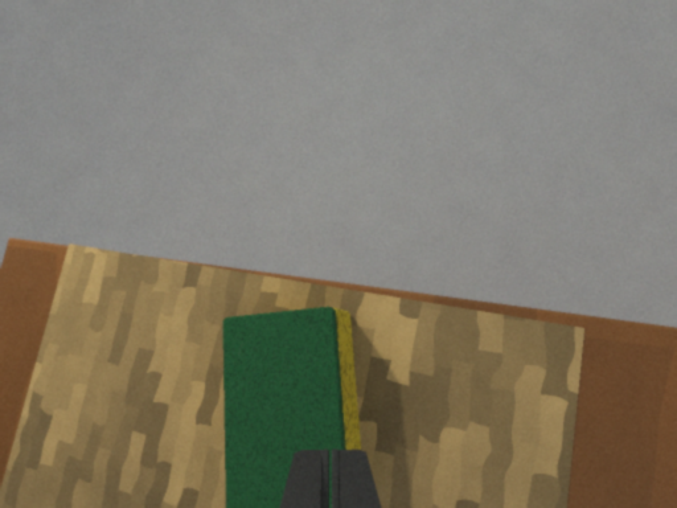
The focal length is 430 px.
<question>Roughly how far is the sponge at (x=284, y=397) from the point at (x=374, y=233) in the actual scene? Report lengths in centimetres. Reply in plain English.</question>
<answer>Straight-line distance, the sponge at (x=284, y=397) to the point at (x=374, y=233): 97.3 centimetres.</answer>
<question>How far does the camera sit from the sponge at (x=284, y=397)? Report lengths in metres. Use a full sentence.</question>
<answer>Along the camera's viewing axis, the sponge at (x=284, y=397) is 0.232 metres out.</answer>
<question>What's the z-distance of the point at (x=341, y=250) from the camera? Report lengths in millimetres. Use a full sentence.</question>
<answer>Along the camera's viewing axis, the point at (x=341, y=250) is 1203 millimetres out.</answer>
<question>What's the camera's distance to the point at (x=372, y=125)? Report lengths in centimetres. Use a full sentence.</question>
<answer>The estimated depth of the point at (x=372, y=125) from the camera is 125.1 centimetres.</answer>
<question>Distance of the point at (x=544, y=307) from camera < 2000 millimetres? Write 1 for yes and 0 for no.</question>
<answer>1</answer>
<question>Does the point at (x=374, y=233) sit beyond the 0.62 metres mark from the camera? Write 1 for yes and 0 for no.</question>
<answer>1</answer>
